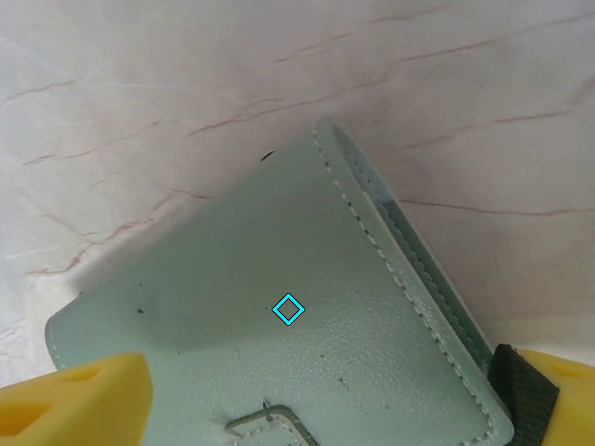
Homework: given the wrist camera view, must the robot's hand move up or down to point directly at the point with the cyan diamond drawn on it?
Up.
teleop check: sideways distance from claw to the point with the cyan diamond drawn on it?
Left by 0.7 cm.
